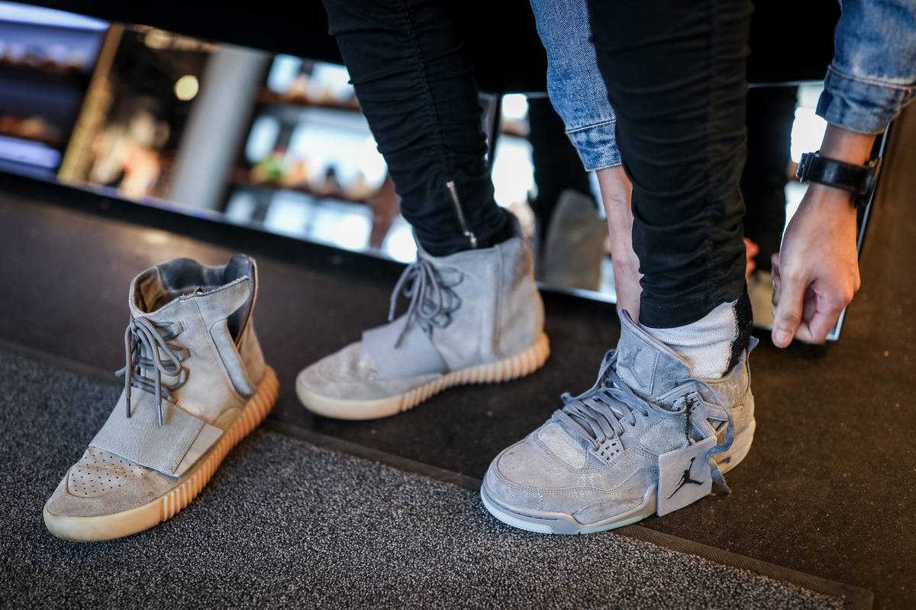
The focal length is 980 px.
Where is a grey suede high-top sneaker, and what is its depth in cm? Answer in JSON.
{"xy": [170, 402], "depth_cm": 89.8}
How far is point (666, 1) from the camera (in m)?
0.711
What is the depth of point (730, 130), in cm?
74.9
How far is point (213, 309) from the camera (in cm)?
89.6
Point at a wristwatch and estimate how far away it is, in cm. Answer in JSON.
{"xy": [840, 174], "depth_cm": 78.9}
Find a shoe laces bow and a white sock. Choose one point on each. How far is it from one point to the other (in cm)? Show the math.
Shoe laces bow: at (151, 361), depth ≈ 89.6 cm
White sock: at (704, 341), depth ≈ 83.6 cm
Gap across the image ≈ 49.3 cm
Depth gap = 89.6 − 83.6 = 6.0 cm
Distance = √(gap across the image² + depth gap²) = √(49.3² + 6.0²) = 49.7 cm
